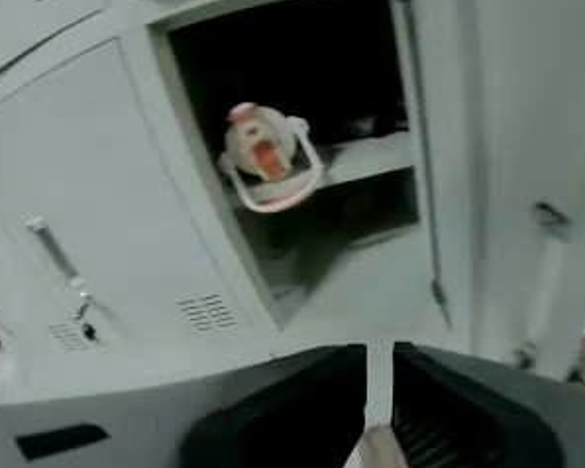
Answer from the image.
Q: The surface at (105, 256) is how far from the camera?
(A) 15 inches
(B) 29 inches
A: A
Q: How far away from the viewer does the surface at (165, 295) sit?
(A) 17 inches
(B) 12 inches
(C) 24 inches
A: A
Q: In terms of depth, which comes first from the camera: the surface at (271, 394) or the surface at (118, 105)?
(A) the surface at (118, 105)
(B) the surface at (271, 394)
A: B
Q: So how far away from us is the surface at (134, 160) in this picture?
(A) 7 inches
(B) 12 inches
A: B
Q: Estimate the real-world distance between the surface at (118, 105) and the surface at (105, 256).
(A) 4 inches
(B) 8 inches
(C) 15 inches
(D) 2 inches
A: B
